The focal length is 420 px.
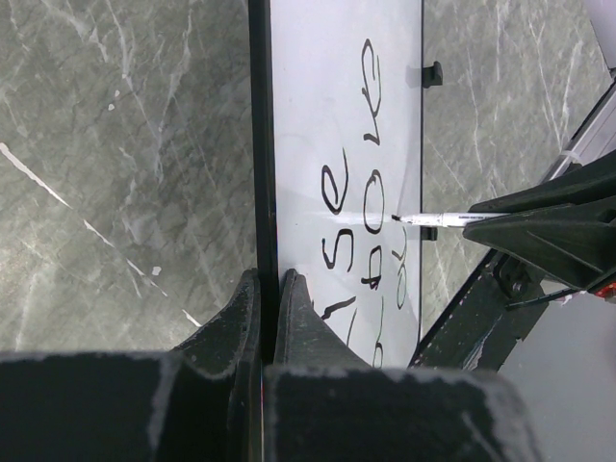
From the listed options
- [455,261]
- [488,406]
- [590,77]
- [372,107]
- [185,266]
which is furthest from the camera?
[590,77]

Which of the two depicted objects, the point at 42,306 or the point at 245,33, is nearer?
the point at 42,306

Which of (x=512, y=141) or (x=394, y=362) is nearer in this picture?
(x=394, y=362)

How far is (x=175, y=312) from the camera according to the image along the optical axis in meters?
0.321

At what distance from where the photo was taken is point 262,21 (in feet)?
0.417

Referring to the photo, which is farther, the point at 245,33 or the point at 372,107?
the point at 245,33

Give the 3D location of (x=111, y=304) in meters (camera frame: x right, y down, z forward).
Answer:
(-0.144, 0.054, 0.298)

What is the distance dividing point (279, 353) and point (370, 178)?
0.158m

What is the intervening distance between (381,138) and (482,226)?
0.300 feet

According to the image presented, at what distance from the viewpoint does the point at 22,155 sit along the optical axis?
0.868ft

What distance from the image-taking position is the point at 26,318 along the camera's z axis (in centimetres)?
27.3

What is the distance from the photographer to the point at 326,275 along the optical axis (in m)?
0.176

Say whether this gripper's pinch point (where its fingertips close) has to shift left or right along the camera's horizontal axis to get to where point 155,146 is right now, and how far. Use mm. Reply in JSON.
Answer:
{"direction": "left", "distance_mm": 103}

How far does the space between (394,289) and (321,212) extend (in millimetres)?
125

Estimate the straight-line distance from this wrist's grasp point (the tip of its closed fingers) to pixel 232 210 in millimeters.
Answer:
197

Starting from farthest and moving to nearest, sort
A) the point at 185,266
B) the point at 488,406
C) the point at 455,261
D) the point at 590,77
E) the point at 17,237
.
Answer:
the point at 590,77
the point at 455,261
the point at 185,266
the point at 17,237
the point at 488,406

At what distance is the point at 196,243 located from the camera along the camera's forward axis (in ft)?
1.064

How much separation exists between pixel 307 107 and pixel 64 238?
21.5cm

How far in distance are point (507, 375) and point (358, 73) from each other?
0.464 meters

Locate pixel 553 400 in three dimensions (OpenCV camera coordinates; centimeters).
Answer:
(33.8, 23.3, 57.3)

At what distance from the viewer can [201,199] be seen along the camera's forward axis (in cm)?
32.3

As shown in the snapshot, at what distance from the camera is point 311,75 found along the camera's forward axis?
0.158 metres

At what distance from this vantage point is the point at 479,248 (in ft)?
1.574

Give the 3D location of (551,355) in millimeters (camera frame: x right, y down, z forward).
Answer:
(326, 167, 560)

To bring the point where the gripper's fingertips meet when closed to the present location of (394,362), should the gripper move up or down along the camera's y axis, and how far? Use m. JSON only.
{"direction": "down", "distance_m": 0.068}

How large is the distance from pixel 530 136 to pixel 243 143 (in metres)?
0.367

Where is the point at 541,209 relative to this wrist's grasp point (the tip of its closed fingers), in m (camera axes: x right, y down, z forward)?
(0.151, -0.031, 0.103)
